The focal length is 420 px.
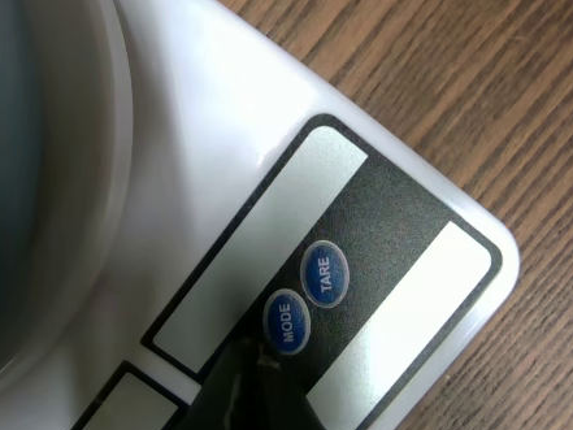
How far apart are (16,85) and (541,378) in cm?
14.4

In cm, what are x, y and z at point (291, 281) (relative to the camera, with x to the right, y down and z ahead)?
(0.1, 1.5, 9.8)

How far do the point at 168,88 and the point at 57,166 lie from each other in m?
0.029

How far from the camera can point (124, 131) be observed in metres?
0.087

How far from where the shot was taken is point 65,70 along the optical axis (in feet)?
0.274

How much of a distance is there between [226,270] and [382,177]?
0.135 ft

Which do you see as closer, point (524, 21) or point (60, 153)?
point (60, 153)

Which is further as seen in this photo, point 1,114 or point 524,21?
point 524,21

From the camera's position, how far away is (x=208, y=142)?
94 mm

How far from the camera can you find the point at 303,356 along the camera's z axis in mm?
100

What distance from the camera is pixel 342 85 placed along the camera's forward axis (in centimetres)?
11.5

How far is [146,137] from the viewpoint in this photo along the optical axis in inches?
3.66

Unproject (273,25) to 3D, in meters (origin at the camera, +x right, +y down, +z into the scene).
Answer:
(-0.004, -0.052, 0.115)

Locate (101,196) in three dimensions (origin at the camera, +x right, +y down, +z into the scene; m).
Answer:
(-0.039, -0.004, 0.086)

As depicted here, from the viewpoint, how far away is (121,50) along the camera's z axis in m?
0.086

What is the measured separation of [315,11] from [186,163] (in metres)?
0.057

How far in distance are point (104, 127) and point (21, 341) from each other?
50mm

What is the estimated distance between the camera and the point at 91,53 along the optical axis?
0.083 meters

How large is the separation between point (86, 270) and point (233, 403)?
0.045m

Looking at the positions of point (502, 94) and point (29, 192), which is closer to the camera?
point (29, 192)

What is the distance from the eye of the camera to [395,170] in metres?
0.096
